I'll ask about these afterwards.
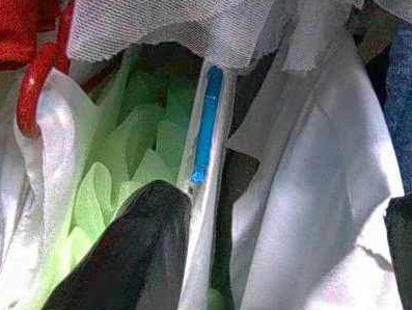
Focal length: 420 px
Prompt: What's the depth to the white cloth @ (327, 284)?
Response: 5.7 inches

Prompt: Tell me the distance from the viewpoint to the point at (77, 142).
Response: 7.7 inches

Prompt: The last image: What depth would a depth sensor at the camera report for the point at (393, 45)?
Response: 7.4 inches

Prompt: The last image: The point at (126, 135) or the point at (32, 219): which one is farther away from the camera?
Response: The point at (126, 135)

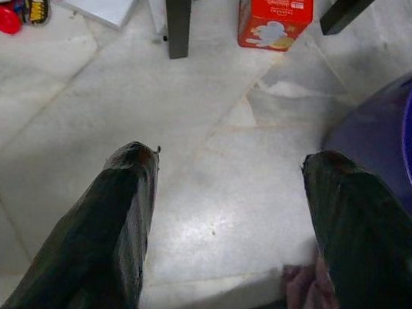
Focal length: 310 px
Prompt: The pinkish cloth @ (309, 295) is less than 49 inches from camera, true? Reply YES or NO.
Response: YES

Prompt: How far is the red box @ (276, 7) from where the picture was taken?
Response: 21.5 inches

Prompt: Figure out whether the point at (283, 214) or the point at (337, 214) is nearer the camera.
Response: The point at (337, 214)

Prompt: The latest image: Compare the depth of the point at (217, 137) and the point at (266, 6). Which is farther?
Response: The point at (217, 137)

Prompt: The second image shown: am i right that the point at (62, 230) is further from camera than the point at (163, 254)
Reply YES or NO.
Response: NO

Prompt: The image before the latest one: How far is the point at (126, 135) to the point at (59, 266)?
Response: 4.0 inches

